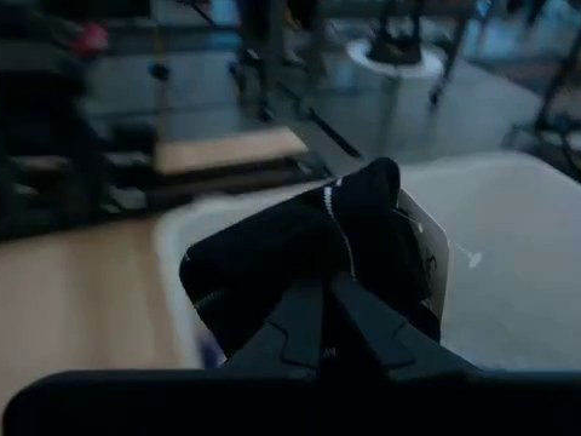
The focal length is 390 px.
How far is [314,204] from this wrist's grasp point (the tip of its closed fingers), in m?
0.026

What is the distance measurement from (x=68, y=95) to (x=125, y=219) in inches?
10.47

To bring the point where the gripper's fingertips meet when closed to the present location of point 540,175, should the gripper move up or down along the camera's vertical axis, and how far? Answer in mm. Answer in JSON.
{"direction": "up", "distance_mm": 52}

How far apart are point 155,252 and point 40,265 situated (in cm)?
13.4

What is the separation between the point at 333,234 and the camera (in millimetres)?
113

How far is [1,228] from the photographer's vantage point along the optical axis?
1.572ft

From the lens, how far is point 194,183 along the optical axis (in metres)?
0.596

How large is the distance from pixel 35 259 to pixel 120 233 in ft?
0.336

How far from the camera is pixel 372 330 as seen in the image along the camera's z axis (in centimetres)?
7.2

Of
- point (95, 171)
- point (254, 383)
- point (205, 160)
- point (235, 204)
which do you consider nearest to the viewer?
point (254, 383)

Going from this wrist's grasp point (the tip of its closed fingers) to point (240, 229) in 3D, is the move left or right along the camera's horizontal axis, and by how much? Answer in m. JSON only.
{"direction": "left", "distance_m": 0.024}

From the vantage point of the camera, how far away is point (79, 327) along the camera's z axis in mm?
407

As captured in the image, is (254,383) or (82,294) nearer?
(254,383)

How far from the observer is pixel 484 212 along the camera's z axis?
0.324 m

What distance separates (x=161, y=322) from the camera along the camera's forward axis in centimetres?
42.1

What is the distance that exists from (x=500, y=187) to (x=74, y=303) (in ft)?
1.448

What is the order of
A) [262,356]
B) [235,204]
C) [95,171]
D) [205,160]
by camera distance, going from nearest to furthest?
[262,356] → [235,204] → [95,171] → [205,160]

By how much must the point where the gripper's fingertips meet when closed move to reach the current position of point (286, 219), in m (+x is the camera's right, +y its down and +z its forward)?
(-0.010, -0.019, 0.006)

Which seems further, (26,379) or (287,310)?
(26,379)

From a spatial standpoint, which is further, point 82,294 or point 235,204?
point 82,294

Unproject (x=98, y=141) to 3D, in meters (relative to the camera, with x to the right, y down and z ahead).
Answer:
(-0.158, -0.063, 0.320)

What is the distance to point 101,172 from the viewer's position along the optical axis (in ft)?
1.080

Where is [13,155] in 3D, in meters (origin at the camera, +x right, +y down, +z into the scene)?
(-0.213, -0.048, 0.296)

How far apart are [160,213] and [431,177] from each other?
393 mm

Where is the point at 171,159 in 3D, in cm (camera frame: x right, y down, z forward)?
(-19.6, -9.6, 64.1)

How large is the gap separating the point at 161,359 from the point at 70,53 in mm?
285

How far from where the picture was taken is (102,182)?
1.095ft
